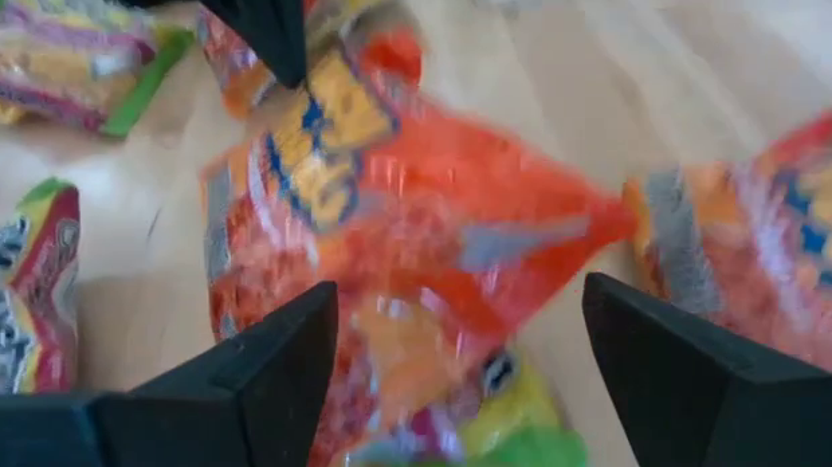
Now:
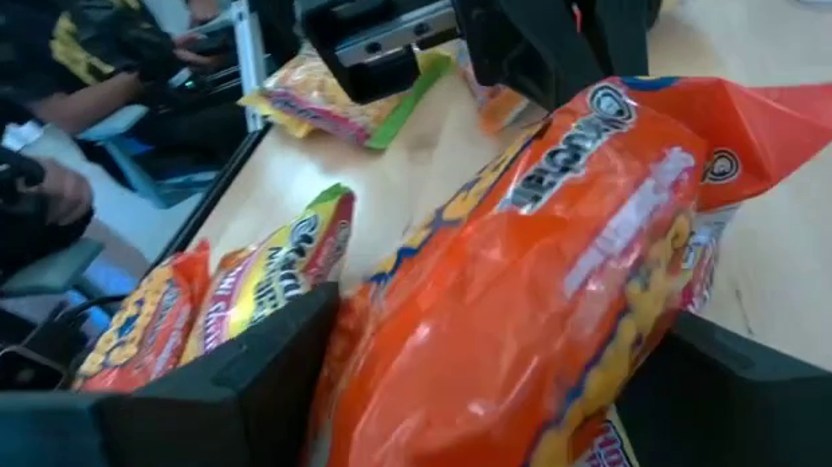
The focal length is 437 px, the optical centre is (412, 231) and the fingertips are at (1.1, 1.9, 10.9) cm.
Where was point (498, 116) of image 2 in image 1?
[245, 96]
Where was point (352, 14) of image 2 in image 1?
out of view
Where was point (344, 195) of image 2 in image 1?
[62, 190]
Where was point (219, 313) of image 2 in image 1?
out of view
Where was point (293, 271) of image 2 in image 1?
out of view
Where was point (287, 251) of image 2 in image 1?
out of view
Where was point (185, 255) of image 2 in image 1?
out of view
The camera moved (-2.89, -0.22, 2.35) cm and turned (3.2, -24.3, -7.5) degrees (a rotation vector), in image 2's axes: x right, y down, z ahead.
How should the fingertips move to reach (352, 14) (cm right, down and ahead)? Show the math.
In image 1: out of view, so can't triangulate
Depth by eye: about 16.8 cm
Right of the camera = (x - centre x) * depth / focal length = (352 - 412) * 16.8 / 437 = -2.3 cm
Down from the camera = (y - centre y) * depth / focal length = (14 - 231) * 16.8 / 437 = -8.3 cm
From the fingertips = (right, down, depth) - fingertips = (-2.3, -8.3, 16.8) - (1.1, 1.9, 10.9) = (-3.4, -10.2, 5.9) cm
Is that point where the fingertips would close? no
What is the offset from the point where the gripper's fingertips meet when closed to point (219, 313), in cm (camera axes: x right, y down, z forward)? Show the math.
In image 1: out of view, so can't triangulate
Depth by eye: about 21.7 cm
Right of the camera = (x - centre x) * depth / focal length = (219 - 412) * 21.7 / 437 = -9.6 cm
Down from the camera = (y - centre y) * depth / focal length = (313 - 231) * 21.7 / 437 = 4.1 cm
From the fingertips = (right, down, depth) - fingertips = (-9.6, 4.1, 21.7) - (1.1, 1.9, 10.9) = (-10.7, 2.2, 10.8) cm
Is that point where the fingertips would close? no
